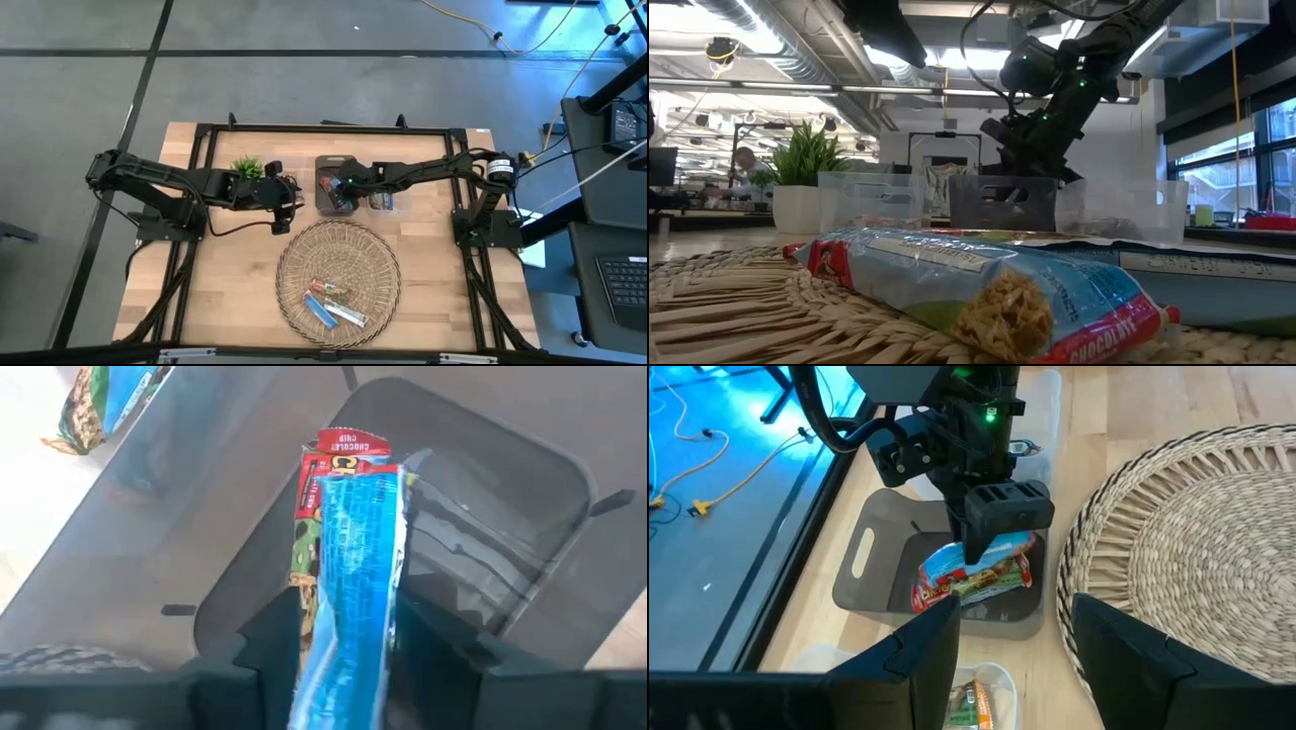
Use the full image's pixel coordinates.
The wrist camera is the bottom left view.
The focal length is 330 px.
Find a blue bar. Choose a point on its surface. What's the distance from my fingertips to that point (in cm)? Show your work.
Where the fingertips would meet: at (354, 606), depth ~ 10.9 cm
Blue bar: at (349, 558), depth ~ 10.5 cm
Forward = object depth - fingertip depth = 10.5 - 10.9 = -0.4 cm
Right of the fingertips ~ -0.2 cm
Down from the fingertips ~ -1.6 cm
Straight-line distance = sqrt(forward**2 + right**2 + down**2) = sqrt((-0.4)**2 + (-0.2)**2 + (-1.6)**2) = 1.7 cm
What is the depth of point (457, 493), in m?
0.14
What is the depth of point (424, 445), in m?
0.15
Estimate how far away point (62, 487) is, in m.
0.22
